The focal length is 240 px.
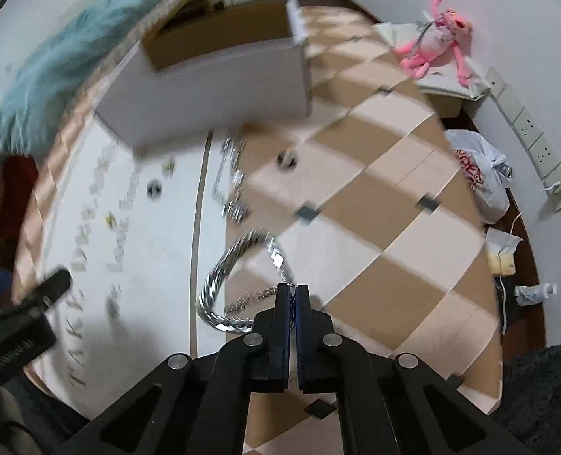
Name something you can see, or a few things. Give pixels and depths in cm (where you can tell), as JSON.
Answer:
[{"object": "plastic bag", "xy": [479, 174], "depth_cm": 41.1}, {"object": "thick silver chain bracelet", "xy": [218, 274]}, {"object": "power strip", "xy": [531, 135]}, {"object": "pink plush toy", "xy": [436, 45], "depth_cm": 48.0}]

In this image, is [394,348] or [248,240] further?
[248,240]

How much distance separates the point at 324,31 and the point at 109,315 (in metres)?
0.40

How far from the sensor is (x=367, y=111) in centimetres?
17.8

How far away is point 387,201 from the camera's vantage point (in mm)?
147

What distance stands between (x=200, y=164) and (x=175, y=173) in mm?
23

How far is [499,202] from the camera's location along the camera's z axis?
436 mm

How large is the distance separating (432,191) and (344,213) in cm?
6.7

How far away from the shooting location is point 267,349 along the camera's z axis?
0.08 m

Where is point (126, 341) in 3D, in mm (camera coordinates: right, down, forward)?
(-114, 83, 138)

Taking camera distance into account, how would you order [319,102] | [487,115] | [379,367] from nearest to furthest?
[379,367]
[319,102]
[487,115]

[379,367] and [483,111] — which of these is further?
[483,111]

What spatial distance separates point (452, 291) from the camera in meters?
0.12

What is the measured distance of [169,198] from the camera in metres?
0.17

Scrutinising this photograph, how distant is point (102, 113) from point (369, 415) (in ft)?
0.82

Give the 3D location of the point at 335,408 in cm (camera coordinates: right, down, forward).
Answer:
(3.0, 10.2, 10.7)

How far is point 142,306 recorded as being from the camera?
14.7cm

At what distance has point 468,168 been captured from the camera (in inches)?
16.65
